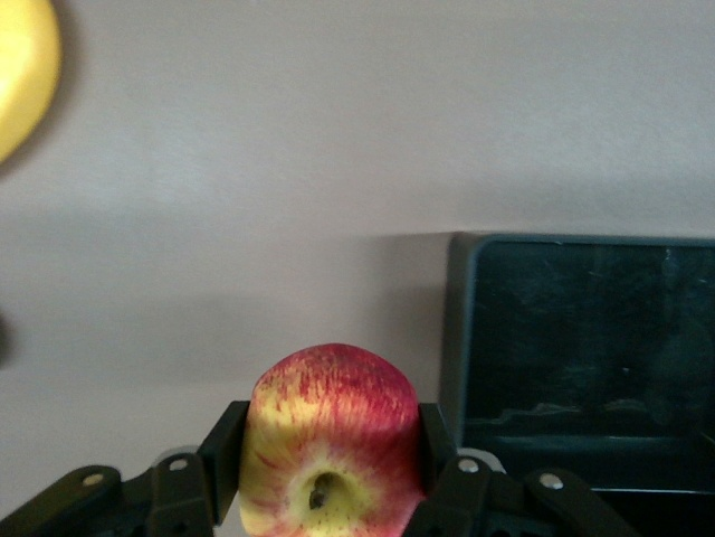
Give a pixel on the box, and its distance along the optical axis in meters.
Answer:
(581, 337), 0.343 meters

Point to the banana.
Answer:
(17, 67)

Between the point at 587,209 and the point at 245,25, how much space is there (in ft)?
0.931

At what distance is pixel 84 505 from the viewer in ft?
0.319

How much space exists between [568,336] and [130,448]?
0.379m

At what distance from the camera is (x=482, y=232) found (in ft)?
1.066

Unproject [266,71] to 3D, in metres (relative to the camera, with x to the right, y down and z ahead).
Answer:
(-0.068, -0.145, 0.309)

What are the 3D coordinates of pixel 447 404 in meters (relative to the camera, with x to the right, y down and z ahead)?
(0.062, 0.094, 0.311)

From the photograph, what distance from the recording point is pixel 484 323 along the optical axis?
34.2 centimetres

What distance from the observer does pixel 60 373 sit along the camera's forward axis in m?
0.358

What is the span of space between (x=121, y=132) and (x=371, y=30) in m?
0.198

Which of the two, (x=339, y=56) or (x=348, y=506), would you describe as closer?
(x=348, y=506)

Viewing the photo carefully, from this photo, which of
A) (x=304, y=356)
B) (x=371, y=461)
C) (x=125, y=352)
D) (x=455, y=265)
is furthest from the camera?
(x=125, y=352)

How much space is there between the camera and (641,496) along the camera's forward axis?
1.192 ft

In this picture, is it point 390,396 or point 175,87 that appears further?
point 175,87

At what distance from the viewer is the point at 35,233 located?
0.335 metres

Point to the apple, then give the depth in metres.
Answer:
(331, 391), 0.137 metres

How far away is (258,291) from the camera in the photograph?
342mm

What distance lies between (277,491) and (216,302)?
0.238 meters

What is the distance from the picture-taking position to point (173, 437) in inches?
14.52
